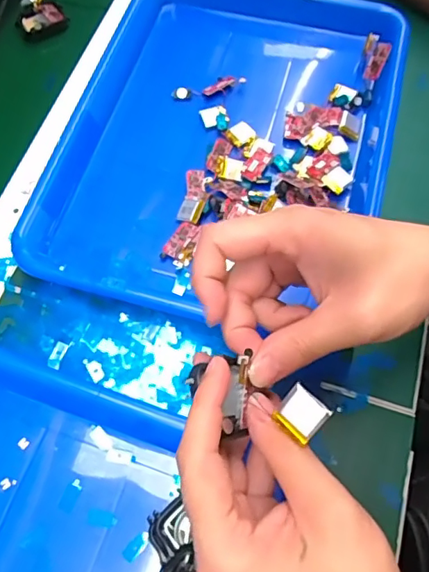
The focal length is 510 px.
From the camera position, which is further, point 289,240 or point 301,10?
point 301,10

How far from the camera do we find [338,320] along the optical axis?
23.9 cm

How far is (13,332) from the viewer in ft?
1.184

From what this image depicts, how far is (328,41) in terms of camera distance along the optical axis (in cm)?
47.5

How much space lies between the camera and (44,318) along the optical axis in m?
0.365

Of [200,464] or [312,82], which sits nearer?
[200,464]

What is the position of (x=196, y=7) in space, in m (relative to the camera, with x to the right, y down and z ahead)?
(-0.018, -0.268, 0.477)

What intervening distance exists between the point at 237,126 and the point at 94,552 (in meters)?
0.323

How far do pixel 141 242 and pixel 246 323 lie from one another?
14.9cm

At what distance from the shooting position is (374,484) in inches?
12.72

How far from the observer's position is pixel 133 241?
384mm

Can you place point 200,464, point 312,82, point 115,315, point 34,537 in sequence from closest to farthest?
1. point 200,464
2. point 34,537
3. point 115,315
4. point 312,82

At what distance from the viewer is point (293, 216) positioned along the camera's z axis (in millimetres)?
241

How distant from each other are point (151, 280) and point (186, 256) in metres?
0.031

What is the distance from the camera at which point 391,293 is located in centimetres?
23.4

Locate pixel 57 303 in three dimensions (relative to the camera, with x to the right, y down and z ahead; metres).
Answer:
(-0.115, 0.013, 0.370)

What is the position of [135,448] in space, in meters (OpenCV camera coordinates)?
(-0.050, 0.102, 0.326)

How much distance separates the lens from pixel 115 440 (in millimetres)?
328

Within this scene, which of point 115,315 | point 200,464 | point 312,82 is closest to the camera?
point 200,464

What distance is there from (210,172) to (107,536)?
10.44 inches

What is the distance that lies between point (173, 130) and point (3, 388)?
245 millimetres

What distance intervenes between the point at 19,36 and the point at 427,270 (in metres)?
0.457

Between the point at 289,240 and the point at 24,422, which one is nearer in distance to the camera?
the point at 289,240
